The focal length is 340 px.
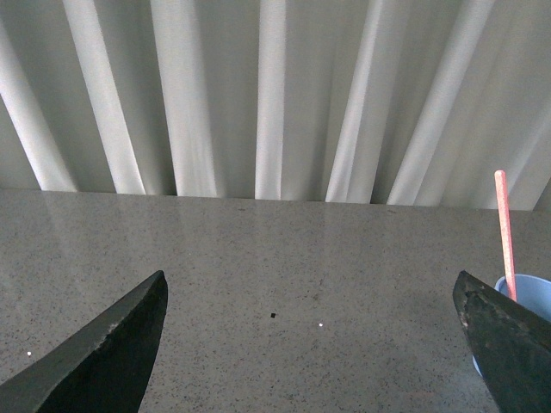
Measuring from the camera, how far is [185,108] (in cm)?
56.7

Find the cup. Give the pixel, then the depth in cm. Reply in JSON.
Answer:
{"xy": [526, 293], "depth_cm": 35.2}

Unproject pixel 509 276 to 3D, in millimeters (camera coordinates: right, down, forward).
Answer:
(199, 55, 290)

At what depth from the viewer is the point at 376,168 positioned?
2.086 feet

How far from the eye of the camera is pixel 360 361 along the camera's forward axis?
37.2 cm

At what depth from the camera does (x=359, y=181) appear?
0.646 m

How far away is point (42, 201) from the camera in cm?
64.7

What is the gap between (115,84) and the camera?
535 millimetres

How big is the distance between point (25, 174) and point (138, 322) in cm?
76.3

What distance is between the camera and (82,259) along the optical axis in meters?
0.507

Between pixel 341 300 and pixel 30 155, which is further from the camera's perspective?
pixel 30 155

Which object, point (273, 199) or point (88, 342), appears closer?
point (88, 342)

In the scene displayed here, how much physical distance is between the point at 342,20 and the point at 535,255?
482mm

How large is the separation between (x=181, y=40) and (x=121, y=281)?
14.01 inches

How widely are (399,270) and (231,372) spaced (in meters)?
0.283

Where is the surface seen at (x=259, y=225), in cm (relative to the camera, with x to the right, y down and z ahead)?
(-2.7, 2.4, 59.5)

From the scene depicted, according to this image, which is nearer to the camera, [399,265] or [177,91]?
[399,265]

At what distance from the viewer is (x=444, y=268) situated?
51.1 cm
